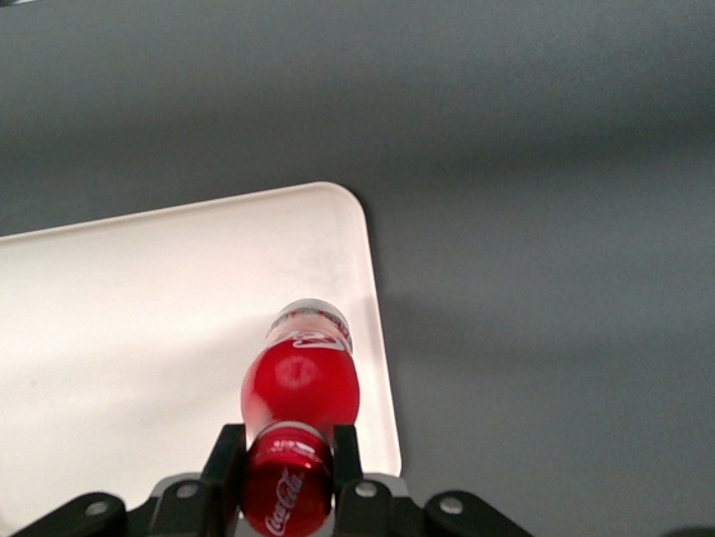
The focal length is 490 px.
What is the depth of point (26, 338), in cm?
41.8
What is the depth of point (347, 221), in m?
0.39
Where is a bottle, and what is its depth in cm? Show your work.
Position in the image: (300, 385)
Edge pixels: (244, 419), (354, 419)
Apparent size = 354 − 244 = 110 px
Real size ≈ 4.2 cm
Depth = focal length × real size ÷ apparent size = 490 × 4.2 ÷ 110 = 18.7 cm
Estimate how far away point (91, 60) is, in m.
0.39
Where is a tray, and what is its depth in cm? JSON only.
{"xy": [98, 343], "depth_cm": 41.4}
